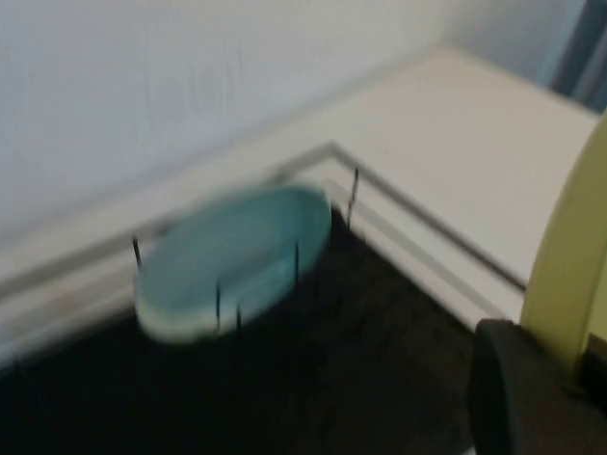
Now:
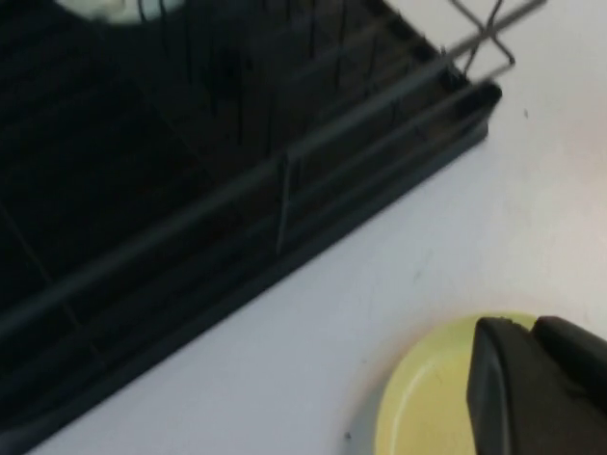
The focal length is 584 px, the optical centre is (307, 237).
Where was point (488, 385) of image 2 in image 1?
on the gripper
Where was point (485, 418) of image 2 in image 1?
on the gripper
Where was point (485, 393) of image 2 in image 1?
on the gripper
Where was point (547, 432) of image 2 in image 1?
on the gripper
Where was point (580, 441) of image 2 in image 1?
on the gripper
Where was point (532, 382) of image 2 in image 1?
on the gripper
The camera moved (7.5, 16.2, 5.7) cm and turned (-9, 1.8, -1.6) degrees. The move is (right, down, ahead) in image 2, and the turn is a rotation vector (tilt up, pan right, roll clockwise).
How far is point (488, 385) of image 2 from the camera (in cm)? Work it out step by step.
Same point in image 1: it moves with the camera, so can't triangulate
Depth ≈ 10.2 cm
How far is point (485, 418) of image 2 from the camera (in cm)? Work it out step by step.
Same point in image 1: it moves with the camera, so can't triangulate
Depth ≈ 10.5 cm
